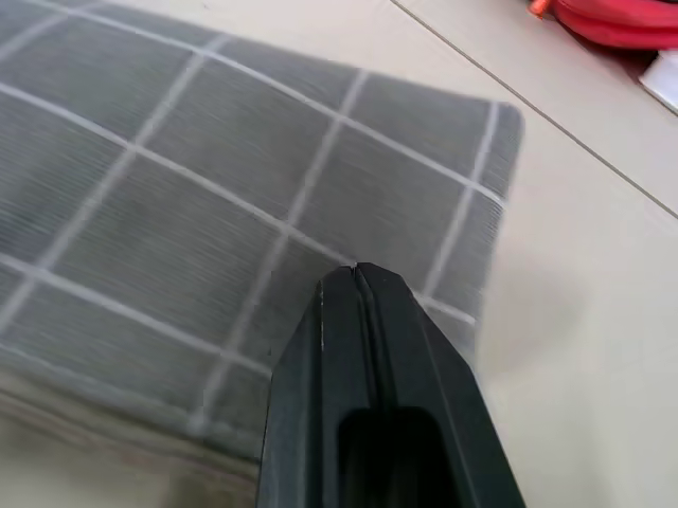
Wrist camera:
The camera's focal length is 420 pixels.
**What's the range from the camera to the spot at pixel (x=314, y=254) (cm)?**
The depth is 9.6 cm.

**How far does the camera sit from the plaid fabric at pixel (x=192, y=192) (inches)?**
The plaid fabric at pixel (x=192, y=192) sits about 3.7 in away.

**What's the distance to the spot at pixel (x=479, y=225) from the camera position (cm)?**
11.3 cm or so.

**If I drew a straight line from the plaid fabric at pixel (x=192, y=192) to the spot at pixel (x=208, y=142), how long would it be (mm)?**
Close to 14 mm.

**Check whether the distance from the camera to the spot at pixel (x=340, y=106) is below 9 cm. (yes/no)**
no

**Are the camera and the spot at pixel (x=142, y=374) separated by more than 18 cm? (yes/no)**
no

